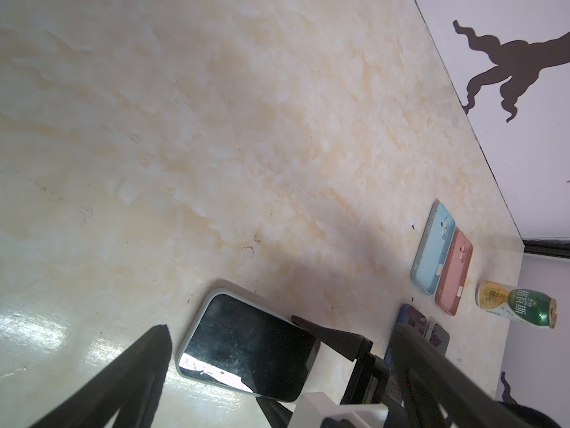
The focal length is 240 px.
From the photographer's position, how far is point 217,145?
225 mm

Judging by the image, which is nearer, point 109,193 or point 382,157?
point 109,193

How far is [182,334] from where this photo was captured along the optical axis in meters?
0.217

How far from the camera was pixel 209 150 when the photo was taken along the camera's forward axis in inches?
8.68

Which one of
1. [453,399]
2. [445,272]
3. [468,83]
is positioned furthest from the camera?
[468,83]

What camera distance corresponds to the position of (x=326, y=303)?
0.311 meters

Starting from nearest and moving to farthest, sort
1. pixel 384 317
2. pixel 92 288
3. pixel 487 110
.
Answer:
1. pixel 92 288
2. pixel 384 317
3. pixel 487 110

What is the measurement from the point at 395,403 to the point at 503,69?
22.80 inches

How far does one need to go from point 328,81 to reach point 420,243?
0.304 m

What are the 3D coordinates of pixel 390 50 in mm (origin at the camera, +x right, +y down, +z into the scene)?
(162, -237, 365)

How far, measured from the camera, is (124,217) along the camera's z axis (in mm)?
186

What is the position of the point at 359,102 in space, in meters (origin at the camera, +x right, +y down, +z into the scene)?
(0.102, -0.145, 0.330)

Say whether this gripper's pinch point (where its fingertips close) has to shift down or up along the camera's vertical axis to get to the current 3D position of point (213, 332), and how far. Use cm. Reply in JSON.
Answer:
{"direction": "down", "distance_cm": 5.4}

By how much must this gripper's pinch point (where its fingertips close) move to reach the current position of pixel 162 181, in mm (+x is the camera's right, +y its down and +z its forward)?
(-102, -73, 103)

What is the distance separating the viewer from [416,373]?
3.33 inches

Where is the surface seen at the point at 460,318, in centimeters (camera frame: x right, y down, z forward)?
(37.2, 20.6, 52.8)

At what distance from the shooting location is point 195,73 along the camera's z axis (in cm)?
21.0

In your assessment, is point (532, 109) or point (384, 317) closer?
point (384, 317)

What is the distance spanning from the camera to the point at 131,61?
0.184 m

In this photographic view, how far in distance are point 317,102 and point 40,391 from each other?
343 mm

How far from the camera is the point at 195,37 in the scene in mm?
209

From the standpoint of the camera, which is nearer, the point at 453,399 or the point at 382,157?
the point at 453,399

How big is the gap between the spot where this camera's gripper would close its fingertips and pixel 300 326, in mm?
185

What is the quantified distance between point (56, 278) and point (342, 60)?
0.360m

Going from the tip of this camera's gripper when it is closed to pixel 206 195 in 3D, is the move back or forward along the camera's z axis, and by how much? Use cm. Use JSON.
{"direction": "forward", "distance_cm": 12.4}

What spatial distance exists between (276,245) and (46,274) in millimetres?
188
